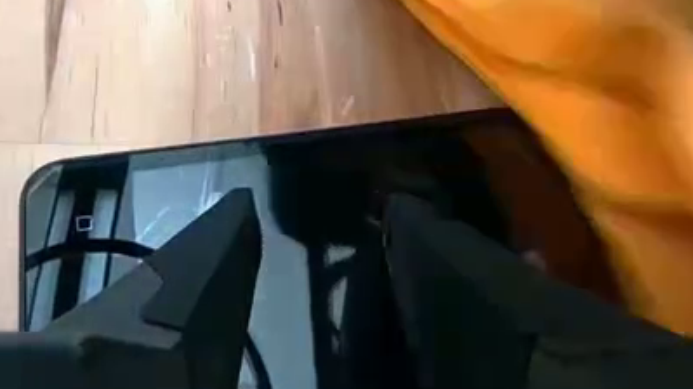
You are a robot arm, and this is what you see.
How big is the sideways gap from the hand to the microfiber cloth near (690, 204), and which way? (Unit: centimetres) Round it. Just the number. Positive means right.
7

